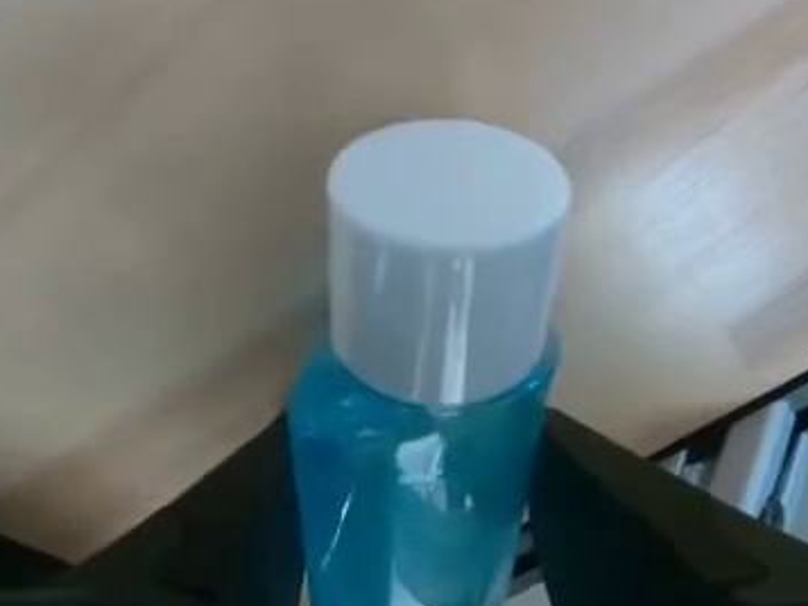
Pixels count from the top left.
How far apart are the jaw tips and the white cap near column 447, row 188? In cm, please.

5.1

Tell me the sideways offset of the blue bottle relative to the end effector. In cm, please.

left by 0.3

